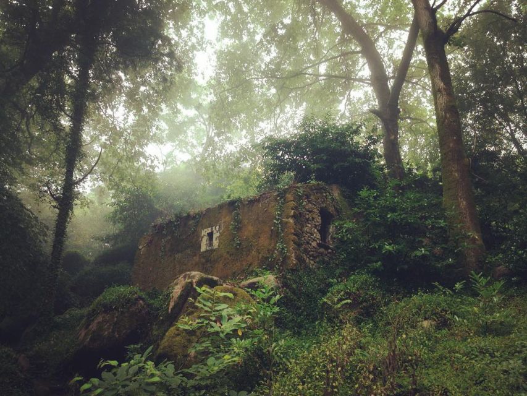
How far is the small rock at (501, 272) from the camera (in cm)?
585.5
